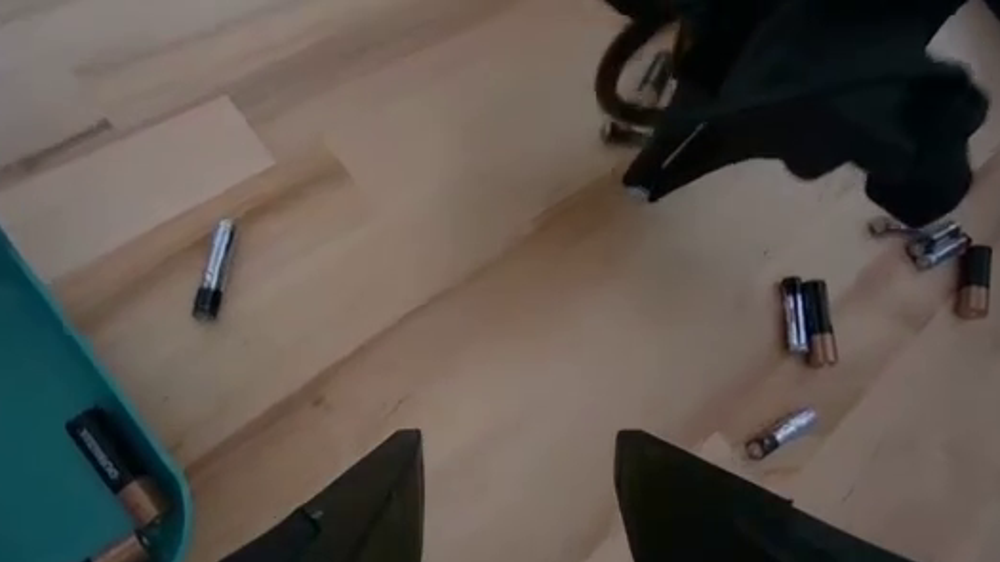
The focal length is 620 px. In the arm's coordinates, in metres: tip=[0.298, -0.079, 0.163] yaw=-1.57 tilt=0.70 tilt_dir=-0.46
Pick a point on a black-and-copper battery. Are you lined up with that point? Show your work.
Black-and-copper battery: pixel (92, 429)
Where the gripper would land, going straight down: (353, 492)
Gap right in the picture ≈ -0.098 m
Gap up in the picture ≈ 0.021 m
Picture right, in the arm's axes = (cos(yaw), sin(yaw)) = (cos(-1.57), sin(-1.57)) = (0.001, -1.000)
Picture up, in the arm's axes = (-sin(yaw), cos(yaw)) = (1.000, 0.001)
Move = gap right × picture right + gap up × picture up = -0.098 × (0.001, -1.000) + 0.021 × (1.000, 0.001) = (0.021, 0.098) m
New position = tip + move = (0.298, -0.079) + (0.021, 0.098) = (0.319, 0.019) m
Length of the move = √(0.021² + 0.098²) = 0.100 m
Lined up (within 0.02 m)? 0.100 ≥ 0.02, so no
